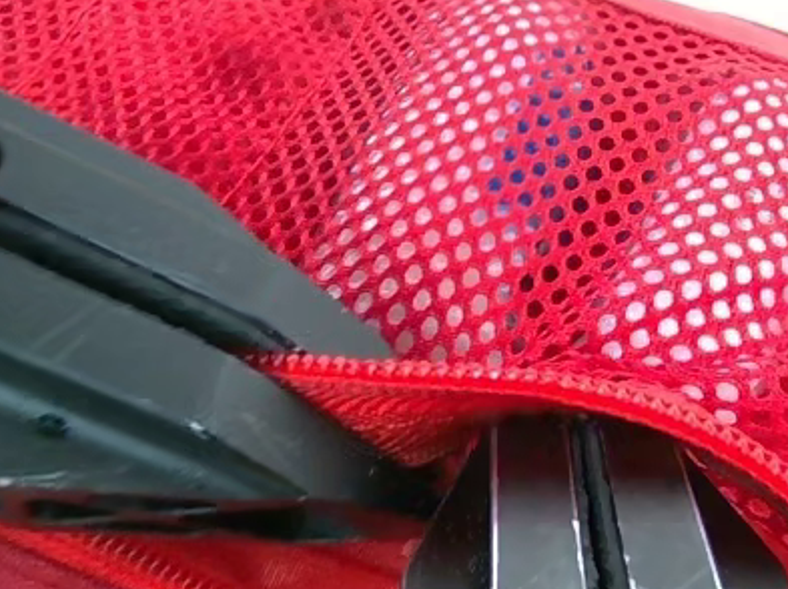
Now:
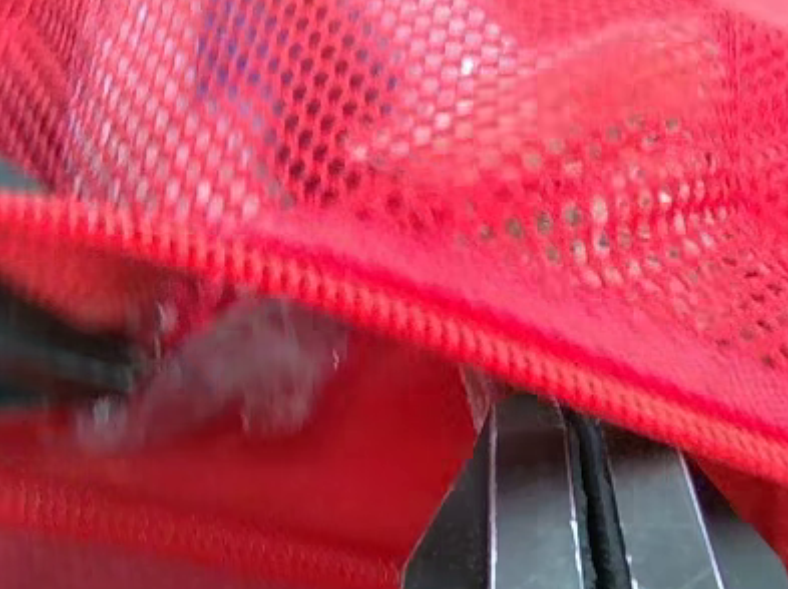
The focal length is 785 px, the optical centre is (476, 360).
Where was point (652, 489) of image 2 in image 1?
moved
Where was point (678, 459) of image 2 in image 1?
moved
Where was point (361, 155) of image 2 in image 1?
moved
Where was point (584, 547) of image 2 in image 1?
on the gripper
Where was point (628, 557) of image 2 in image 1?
on the gripper
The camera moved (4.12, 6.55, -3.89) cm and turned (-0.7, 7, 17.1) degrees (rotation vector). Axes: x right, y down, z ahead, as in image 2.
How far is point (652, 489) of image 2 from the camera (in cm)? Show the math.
Same point in image 1: it moved, so can't triangulate
Depth by eye ≈ 6.8 cm
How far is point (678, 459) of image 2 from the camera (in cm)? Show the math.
Same point in image 1: it moved, so can't triangulate
Depth by eye ≈ 6.9 cm
